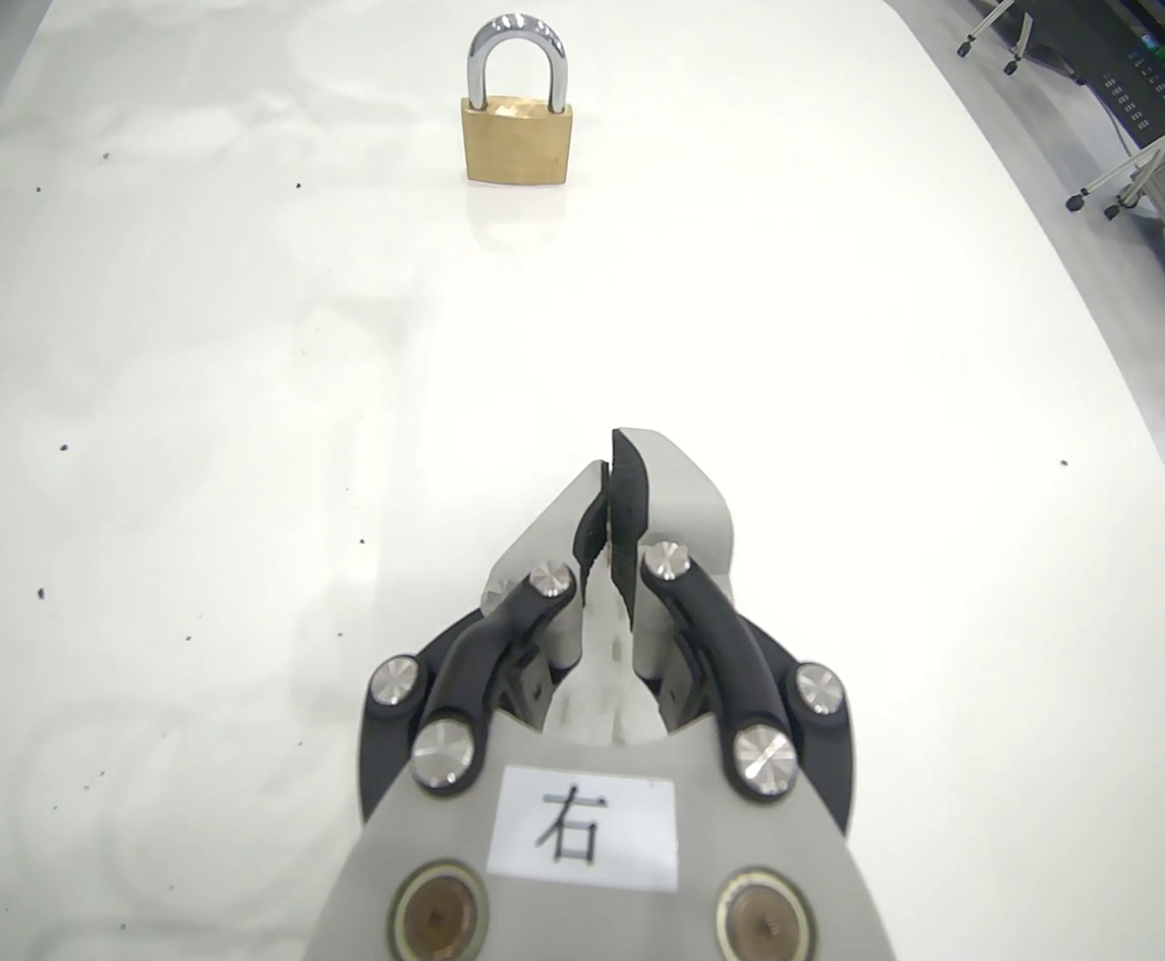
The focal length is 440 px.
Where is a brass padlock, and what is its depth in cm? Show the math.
Position in the image: (515, 138)
Edges: (461, 99), (564, 99)
Size in pixels = 564 - 461 = 103 px
Physical size ~ 4.4 cm
Distance = focal length * physical size / size in pixels = 440 * 4.4 / 103 = 18.8 cm
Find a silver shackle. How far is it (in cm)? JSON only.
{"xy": [511, 25], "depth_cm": 15.9}
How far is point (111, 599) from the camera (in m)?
0.13
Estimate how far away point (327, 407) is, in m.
0.15
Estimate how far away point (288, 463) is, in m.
0.15
